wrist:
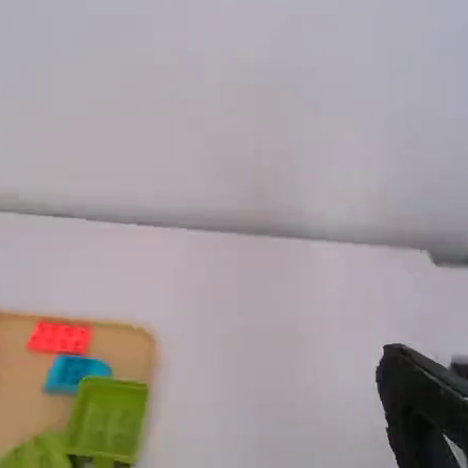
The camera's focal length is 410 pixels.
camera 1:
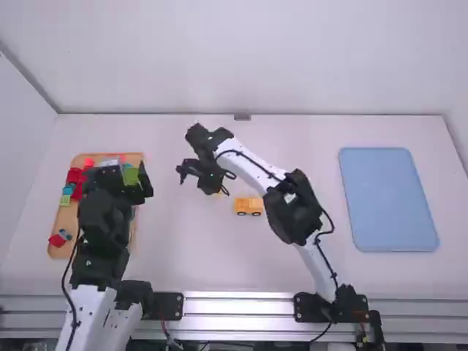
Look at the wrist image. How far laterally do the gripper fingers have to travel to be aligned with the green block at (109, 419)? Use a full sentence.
The lateral offset of the green block at (109, 419) from the gripper fingertips is 2.4 inches left.
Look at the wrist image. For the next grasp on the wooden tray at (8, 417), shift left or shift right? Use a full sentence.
Aligning the TCP with the wooden tray at (8, 417) requires a shift to the left.
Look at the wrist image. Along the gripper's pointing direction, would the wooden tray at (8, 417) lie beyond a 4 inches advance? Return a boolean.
true
